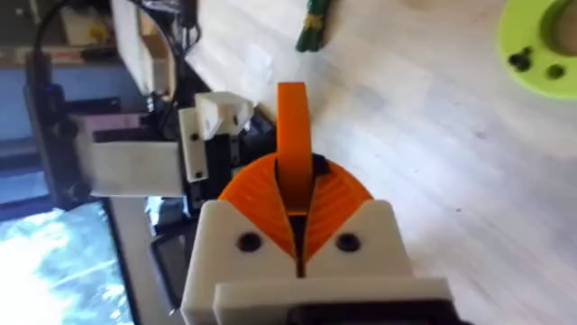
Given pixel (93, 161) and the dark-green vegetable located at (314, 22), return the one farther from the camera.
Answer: the dark-green vegetable located at (314, 22)
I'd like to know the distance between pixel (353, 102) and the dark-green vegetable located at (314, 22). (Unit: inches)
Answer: 4.4 inches
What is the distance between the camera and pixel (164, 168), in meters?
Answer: 0.338 meters
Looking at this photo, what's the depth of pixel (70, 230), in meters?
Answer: 2.652 meters
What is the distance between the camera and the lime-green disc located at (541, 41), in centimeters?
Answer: 21.2 centimeters
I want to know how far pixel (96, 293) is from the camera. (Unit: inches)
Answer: 93.7 inches
